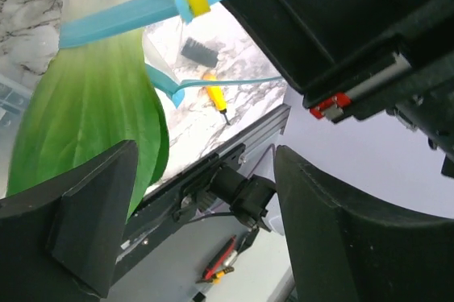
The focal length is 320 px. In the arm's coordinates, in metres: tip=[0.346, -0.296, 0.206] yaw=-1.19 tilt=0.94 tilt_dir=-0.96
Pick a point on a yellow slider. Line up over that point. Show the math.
Yellow slider: at (197, 0)
Going straight down, the gripper lands at: (127, 110)
Gap right in the picture ≈ 0.000 m
Gap up in the picture ≈ 0.072 m
Picture right, in the arm's axes = (cos(yaw), sin(yaw)) = (cos(-1.19), sin(-1.19)) = (0.372, -0.928)
Picture up, in the arm's axes = (-sin(yaw), cos(yaw)) = (0.928, 0.372)
Move = gap right × picture right + gap up × picture up = 0.000 × (0.372, -0.928) + 0.072 × (0.928, 0.372) = (0.067, 0.027) m
Goal = tip + move = (0.346, -0.296) + (0.067, 0.027) = (0.413, -0.269) m
Length of the move = √(0.067² + 0.027²) = 0.072 m
Lined up before the move (within 0.02 m)? 0.072 ≥ 0.02, so no
